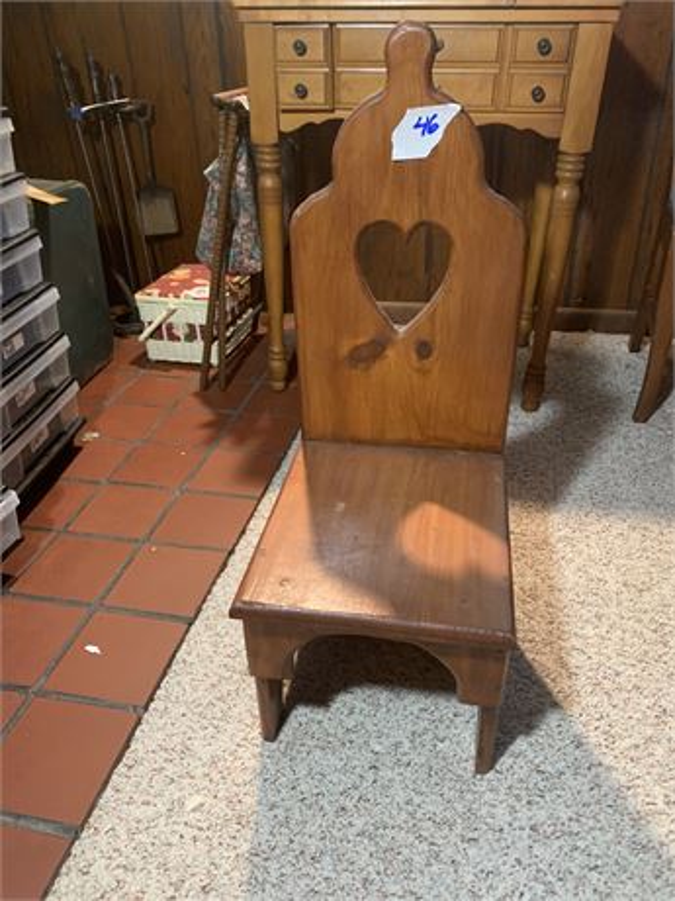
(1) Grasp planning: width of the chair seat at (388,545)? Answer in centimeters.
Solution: 28.8 cm
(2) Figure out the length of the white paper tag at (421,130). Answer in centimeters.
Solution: 9.4 cm
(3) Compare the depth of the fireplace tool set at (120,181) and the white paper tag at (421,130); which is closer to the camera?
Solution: the white paper tag
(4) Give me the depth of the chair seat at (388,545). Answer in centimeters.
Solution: 133.1 cm
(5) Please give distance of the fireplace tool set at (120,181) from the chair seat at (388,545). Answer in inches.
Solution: 54.9 in
